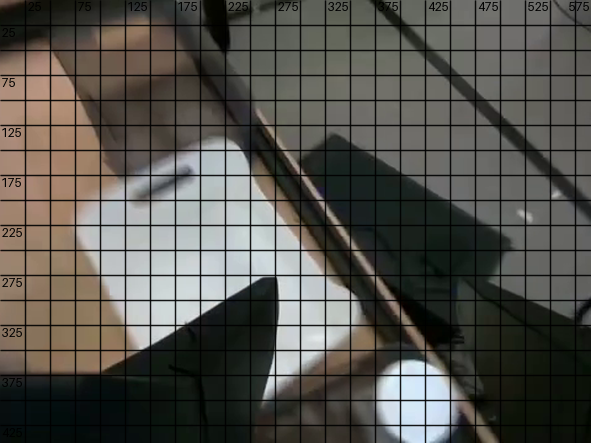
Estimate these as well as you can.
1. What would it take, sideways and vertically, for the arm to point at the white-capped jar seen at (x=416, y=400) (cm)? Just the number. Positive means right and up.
3.9, -11.4
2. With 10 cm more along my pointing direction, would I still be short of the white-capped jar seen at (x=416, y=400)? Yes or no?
No.
